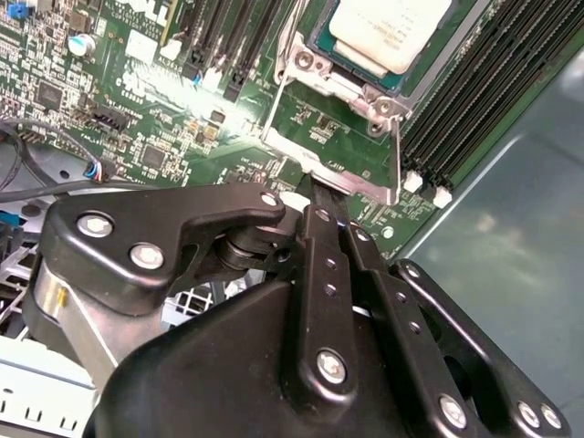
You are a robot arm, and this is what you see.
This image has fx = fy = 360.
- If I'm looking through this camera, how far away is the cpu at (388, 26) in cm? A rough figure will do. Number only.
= 16
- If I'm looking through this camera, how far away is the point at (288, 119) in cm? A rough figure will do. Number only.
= 19
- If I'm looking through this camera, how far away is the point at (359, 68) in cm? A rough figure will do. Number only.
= 17
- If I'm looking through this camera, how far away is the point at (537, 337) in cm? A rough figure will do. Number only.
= 14
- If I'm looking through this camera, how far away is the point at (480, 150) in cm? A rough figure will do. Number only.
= 20
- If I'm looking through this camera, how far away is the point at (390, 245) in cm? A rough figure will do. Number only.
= 24
